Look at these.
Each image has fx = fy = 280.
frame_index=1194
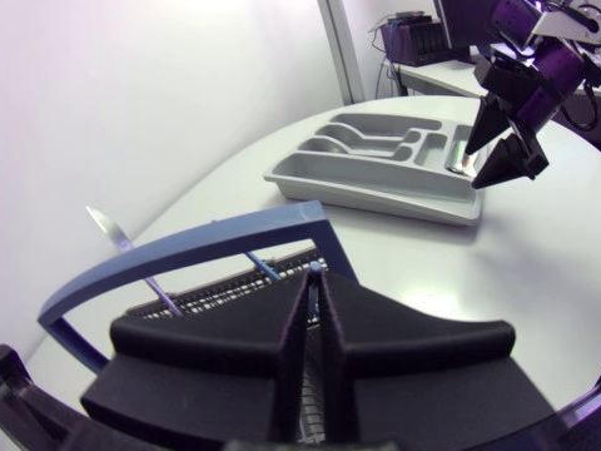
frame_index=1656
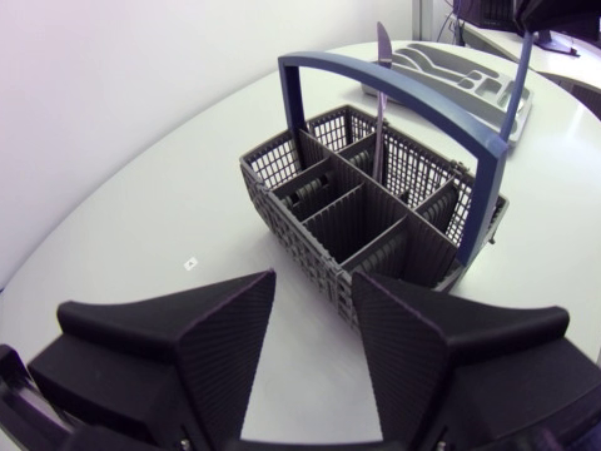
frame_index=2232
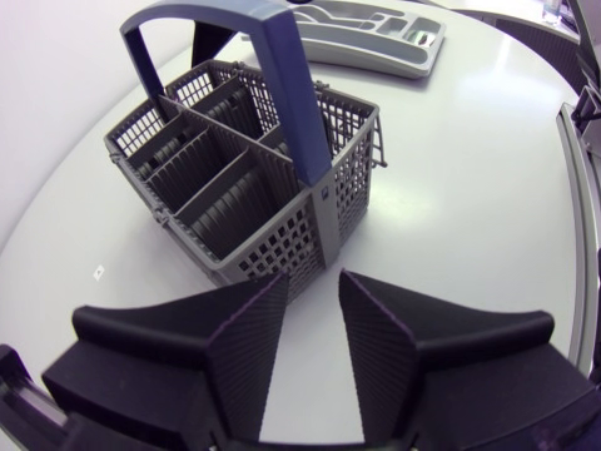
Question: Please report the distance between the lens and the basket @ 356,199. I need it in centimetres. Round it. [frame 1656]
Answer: 25

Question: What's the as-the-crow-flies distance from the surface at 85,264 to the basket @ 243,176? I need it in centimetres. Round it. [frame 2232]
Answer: 27

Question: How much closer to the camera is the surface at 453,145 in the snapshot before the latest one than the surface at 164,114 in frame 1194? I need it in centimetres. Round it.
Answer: 19

